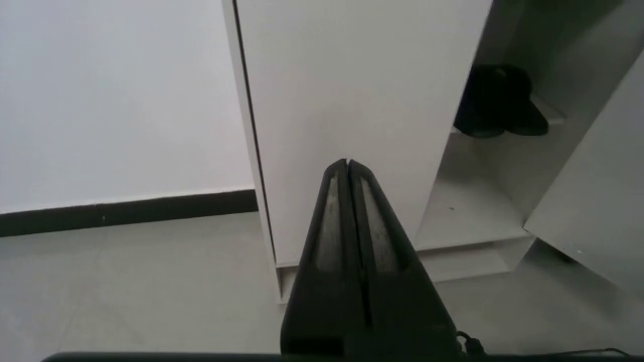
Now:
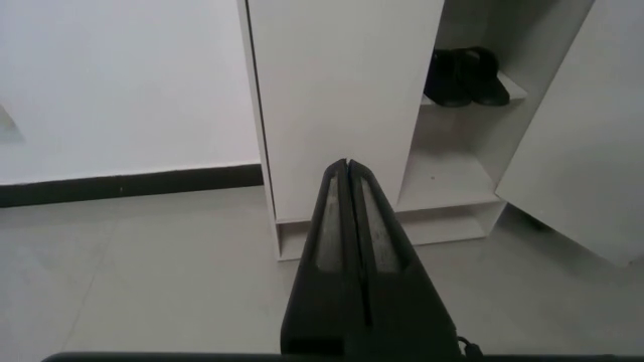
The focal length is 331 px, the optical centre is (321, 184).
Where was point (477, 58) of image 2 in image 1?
[504, 77]
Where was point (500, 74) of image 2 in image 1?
[533, 97]
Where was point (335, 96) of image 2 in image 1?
[346, 133]
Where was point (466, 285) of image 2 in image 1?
[490, 332]
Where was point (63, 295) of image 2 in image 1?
[33, 346]
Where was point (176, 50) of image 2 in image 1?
[159, 68]
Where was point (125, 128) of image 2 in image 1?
[105, 153]
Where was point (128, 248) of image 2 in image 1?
[109, 288]
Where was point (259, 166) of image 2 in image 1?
[253, 190]
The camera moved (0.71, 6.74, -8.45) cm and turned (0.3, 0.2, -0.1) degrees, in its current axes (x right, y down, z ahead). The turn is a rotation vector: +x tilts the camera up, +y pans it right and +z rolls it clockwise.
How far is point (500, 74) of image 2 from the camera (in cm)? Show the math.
Same point in image 1: (533, 97)
Lens distortion: small
Without the rotation = (533, 97) rotated by (-0.3, -0.2, 0.1) degrees = (531, 99)
Disparity in x = 531 - 500 = 31 px
Pixels from centre = 531 - 321 = 210 px
Depth = (focal length × move right - pixels from centre × move ahead) / disparity = (331 × 0.71 - 210 × (-8.45)) / 31 = (235.01 - (-1774.5)) / 31 = 2009.51 / 31 = 64.8 cm
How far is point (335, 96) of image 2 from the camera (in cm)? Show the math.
Same point in image 1: (346, 133)
Lens distortion: small
Without the rotation = (346, 133) rotated by (-0.3, -0.2, 0.1) degrees = (345, 135)
Disparity in y = 135 - 96 = 39 px
Pixels from centre = 135 - 184 = -49 px
Depth = (focal length × move down - pixels from centre × move ahead) / disparity = (331 × 6.74 - (-49) × (-8.45)) / 39 = (2230.94 - 414.05) / 39 = 1816.89 / 39 = 46.6 cm
